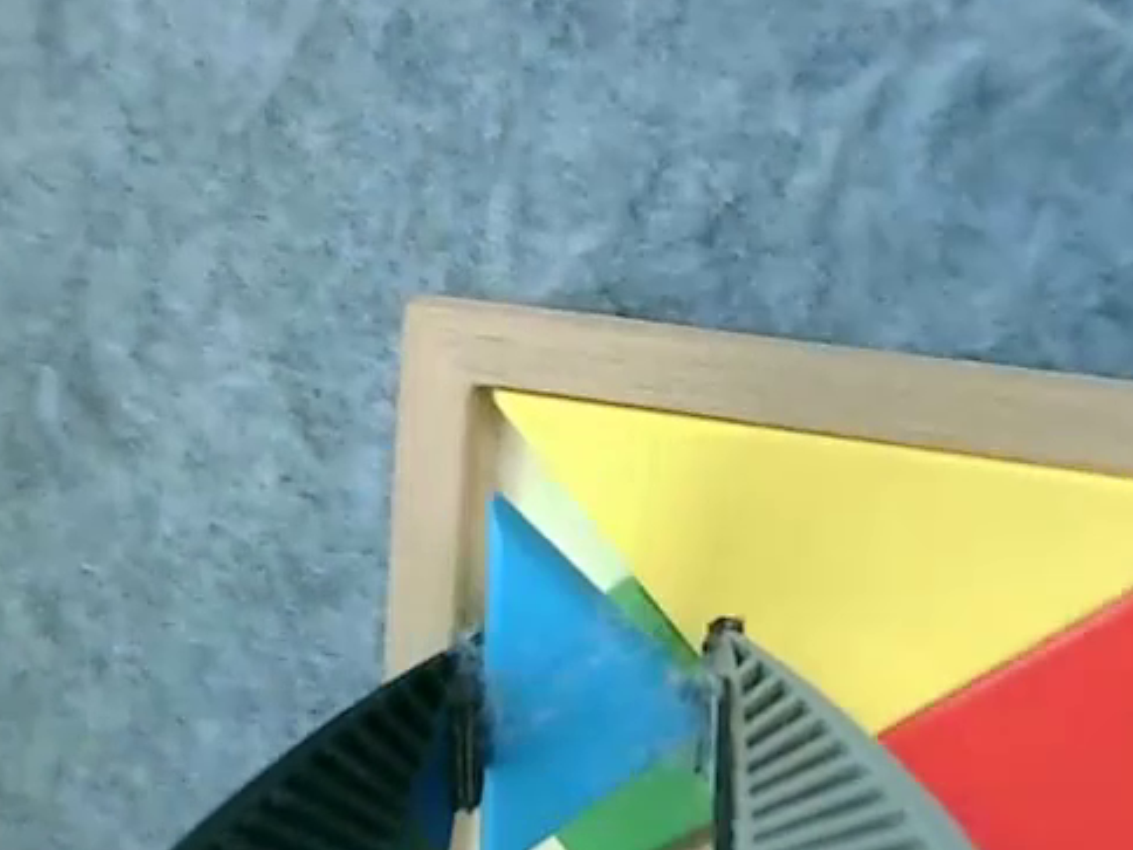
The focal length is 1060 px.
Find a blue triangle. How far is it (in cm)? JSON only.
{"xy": [588, 703], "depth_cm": 11.7}
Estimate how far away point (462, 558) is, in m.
0.146
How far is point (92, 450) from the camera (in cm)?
15.8
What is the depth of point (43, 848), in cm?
18.7
